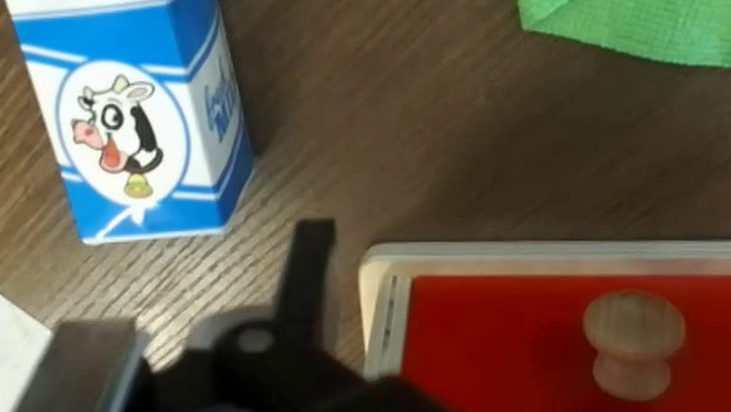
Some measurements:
Could you estimate how far pixel (675, 264) is from the camera? A rough figure will do. Tell me briefly.
Answer: Estimated at 25 centimetres.
Estimate how far from the lens pixel (529, 295) is. A rough figure will do. Tell me briefly.
Answer: Around 24 centimetres.
Please estimate how far pixel (667, 393) lies from pixel (127, 409). A rough figure will do. Tell me briefly.
Answer: 13 centimetres or so.
Guess how far pixel (385, 38) is from the lens. A rough figure will do. Answer in a sentence.
Answer: Pixel (385, 38) sits about 24 centimetres away.
What is the depth value of pixel (677, 73)? A rough figure will do. Answer in a sentence.
Answer: Its depth is about 23 centimetres.
Is it the case that pixel (127, 409) lies farther from the camera than pixel (667, 393)?
Answer: No
